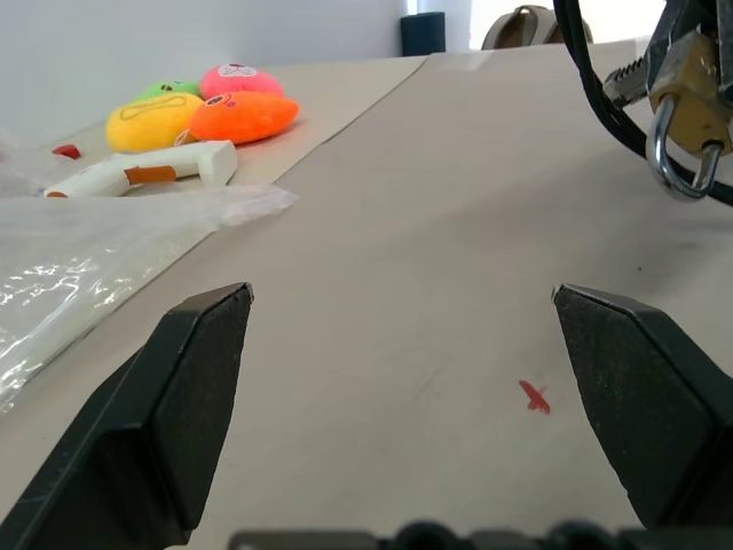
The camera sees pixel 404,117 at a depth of 44 cm.
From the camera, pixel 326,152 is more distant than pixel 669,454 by 33 cm.
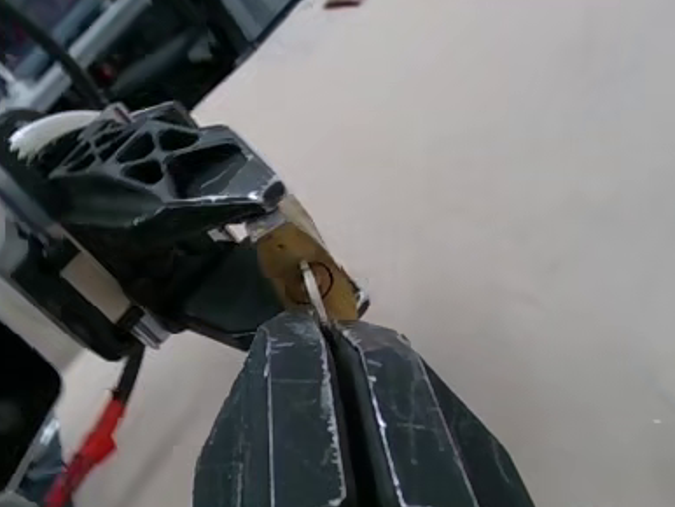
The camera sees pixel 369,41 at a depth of 54 cm.
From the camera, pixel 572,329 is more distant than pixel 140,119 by 7 cm.
